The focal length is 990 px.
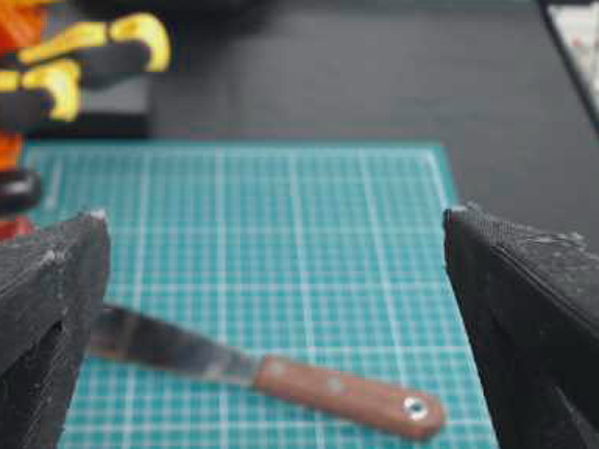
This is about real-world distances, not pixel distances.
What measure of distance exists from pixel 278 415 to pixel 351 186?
0.637 feet

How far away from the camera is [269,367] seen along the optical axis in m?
0.518

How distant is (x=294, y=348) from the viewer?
550mm

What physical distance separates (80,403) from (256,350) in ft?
0.323

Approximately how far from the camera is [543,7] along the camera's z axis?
85.3 centimetres

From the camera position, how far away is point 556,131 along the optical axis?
719mm

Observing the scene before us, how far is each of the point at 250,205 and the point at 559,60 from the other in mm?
310

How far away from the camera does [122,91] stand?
691 mm

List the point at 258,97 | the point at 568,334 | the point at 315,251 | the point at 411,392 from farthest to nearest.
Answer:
the point at 258,97 > the point at 315,251 > the point at 411,392 > the point at 568,334

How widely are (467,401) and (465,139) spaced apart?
235 millimetres

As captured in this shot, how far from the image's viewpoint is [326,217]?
2.075ft

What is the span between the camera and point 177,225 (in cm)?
61.7

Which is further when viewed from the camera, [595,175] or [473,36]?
[473,36]

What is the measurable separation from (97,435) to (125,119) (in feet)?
0.844

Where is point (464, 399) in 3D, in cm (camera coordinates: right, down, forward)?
(8.7, 9.3, 53.0)

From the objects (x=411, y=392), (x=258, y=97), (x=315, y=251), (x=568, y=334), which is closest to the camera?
(x=568, y=334)

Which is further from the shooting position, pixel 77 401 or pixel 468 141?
pixel 468 141

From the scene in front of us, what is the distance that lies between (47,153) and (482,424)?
33.4 centimetres

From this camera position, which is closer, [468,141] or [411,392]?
[411,392]

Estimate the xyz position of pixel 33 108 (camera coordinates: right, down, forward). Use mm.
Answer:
(-114, -50, 423)

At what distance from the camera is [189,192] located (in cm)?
64.1

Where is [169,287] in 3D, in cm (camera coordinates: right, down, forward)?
(-7.6, 3.7, 57.8)

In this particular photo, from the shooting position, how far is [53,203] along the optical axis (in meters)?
0.623
